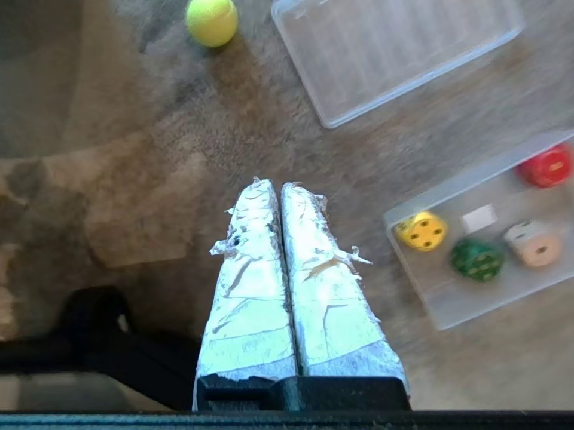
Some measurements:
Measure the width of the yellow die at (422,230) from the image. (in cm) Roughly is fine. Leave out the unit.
6
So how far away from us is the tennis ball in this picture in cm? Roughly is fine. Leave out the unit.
50
